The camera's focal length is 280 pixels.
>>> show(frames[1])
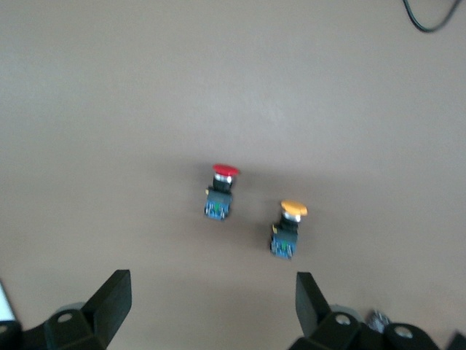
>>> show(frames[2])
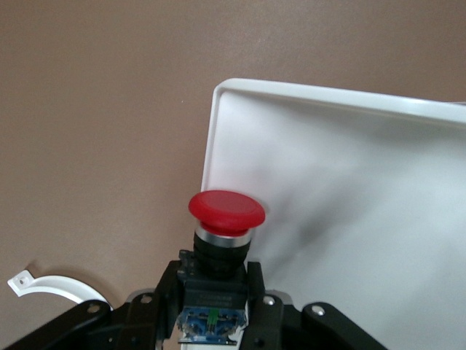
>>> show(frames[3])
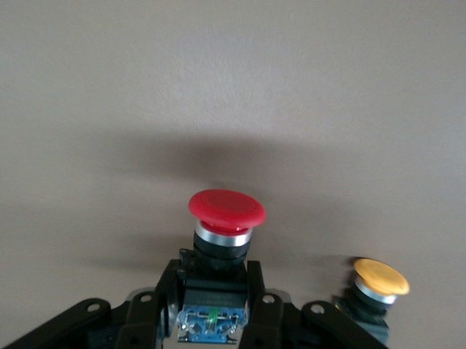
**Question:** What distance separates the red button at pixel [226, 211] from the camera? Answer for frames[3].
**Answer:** About 5.5 inches from the camera.

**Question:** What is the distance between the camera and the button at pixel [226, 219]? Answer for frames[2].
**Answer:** I'd estimate 5.3 inches.

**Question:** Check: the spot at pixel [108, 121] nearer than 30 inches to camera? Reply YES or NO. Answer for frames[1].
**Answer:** YES

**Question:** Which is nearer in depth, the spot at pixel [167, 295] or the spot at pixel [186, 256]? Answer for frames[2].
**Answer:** The spot at pixel [167, 295] is closer.

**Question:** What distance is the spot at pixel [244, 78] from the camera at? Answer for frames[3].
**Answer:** Approximately 8.1 inches.

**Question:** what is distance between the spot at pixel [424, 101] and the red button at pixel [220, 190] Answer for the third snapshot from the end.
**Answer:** Close to 12.6 inches.

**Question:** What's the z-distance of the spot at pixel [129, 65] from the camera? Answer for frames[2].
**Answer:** The camera is 11.5 inches from the spot at pixel [129, 65].

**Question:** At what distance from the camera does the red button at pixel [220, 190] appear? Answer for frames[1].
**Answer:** Its depth is about 16.5 inches.

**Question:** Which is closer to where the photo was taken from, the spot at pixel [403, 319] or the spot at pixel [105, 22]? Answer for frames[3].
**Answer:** The spot at pixel [105, 22], it seems.

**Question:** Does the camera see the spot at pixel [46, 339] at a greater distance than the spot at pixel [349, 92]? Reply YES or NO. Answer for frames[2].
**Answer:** NO

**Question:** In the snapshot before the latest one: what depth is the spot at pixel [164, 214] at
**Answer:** Looks like 13.1 inches.

